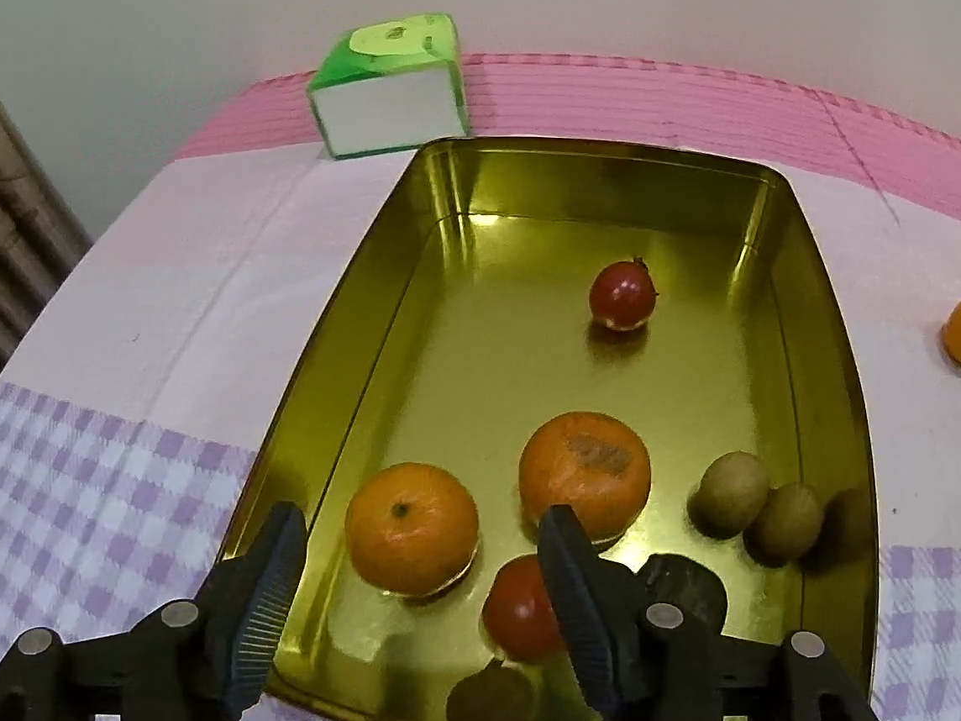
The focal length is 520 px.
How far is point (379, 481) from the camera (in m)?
0.15
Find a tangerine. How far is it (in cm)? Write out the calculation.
Location: (411, 528)
Edge pixels: (351, 500), (473, 558)
Apparent size = sqrt((473 - 351)**2 + (558 - 500)**2) = 135 px
Actual size ~ 4.0 cm
Distance from the camera = focal length * actual size / apparent size = 520 * 4.0 / 135 = 15.4 cm
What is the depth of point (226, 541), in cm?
13.0
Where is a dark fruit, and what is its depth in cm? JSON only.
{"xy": [686, 587], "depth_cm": 12.3}
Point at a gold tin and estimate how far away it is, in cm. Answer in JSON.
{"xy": [837, 348], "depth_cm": 13.0}
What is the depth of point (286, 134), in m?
0.39
